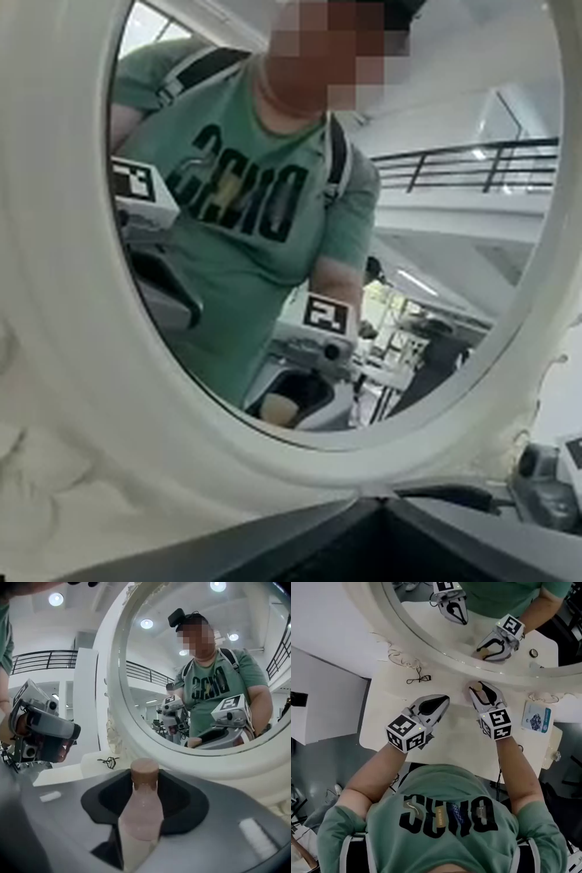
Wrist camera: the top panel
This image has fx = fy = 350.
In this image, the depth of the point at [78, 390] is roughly 5.8 inches.
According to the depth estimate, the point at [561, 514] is 4.7 inches from the camera.
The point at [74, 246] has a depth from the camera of 5.6 inches.
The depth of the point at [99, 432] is 6.0 inches.
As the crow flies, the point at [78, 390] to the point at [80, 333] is 1.0 inches.
